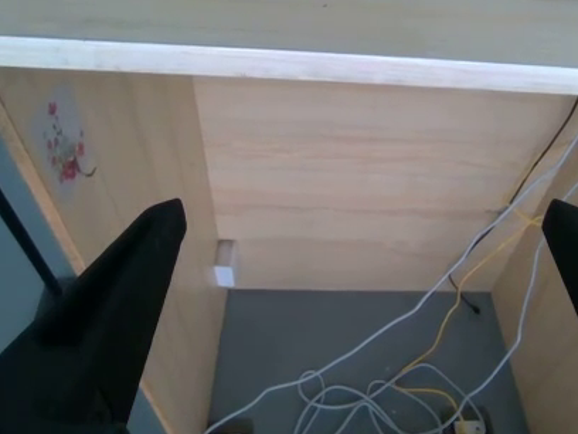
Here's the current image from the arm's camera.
I need to know which of the spot at pixel (234,112) and the spot at pixel (473,261) is farther from the camera. -> spot at pixel (473,261)
I need to know which of the spot at pixel (333,176) and the spot at pixel (238,318) is farther from the camera. -> spot at pixel (238,318)
I need to know which of the spot at pixel (507,209) and the spot at pixel (329,275) is farther from the camera. -> spot at pixel (329,275)
Next, the distance between the spot at pixel (234,112) and the spot at pixel (473,261). Answer in inches. Round it. Just the number. -> 29
